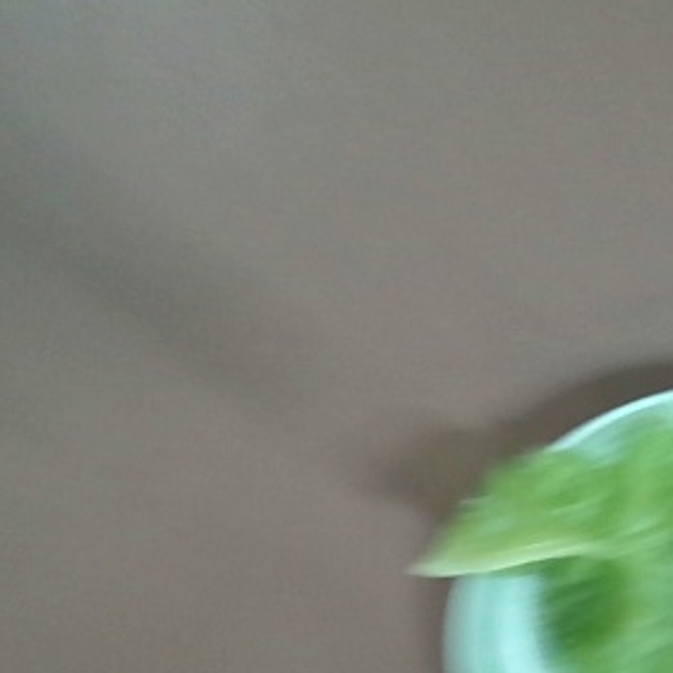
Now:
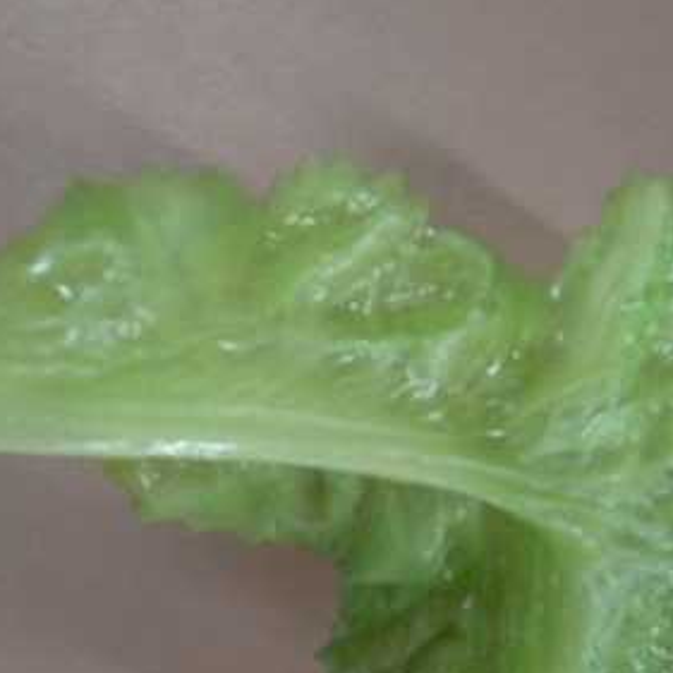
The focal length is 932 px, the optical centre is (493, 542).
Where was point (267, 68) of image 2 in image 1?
out of view
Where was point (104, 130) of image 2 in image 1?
out of view
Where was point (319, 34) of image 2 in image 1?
out of view
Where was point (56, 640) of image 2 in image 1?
out of view
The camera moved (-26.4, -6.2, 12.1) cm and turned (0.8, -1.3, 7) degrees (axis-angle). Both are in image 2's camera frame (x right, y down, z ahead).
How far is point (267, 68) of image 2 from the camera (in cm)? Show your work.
In image 1: out of view, so can't triangulate
Estimated depth ≈ 17.8 cm
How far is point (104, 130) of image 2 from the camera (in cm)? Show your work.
In image 1: out of view, so can't triangulate
Estimated depth ≈ 17.7 cm
